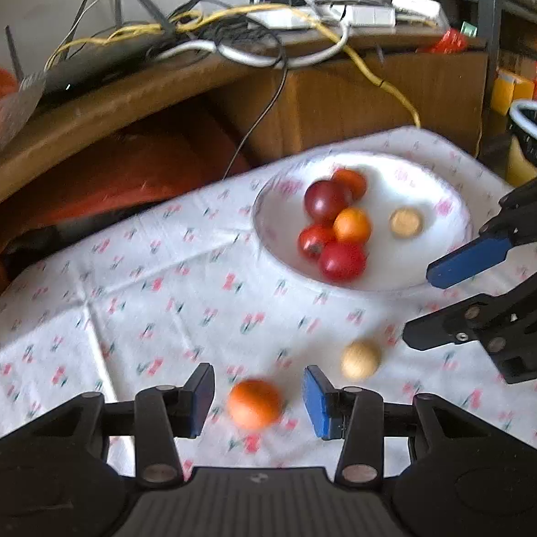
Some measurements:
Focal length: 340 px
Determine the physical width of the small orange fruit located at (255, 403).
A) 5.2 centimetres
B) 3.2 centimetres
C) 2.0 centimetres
B
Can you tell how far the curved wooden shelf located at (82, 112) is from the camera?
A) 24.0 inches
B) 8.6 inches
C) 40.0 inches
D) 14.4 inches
B
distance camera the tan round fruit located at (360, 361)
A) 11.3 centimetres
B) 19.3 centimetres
B
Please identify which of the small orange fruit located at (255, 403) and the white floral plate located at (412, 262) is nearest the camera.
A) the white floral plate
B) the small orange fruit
B
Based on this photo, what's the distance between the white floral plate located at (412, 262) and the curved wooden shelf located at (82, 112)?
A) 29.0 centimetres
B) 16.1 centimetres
A
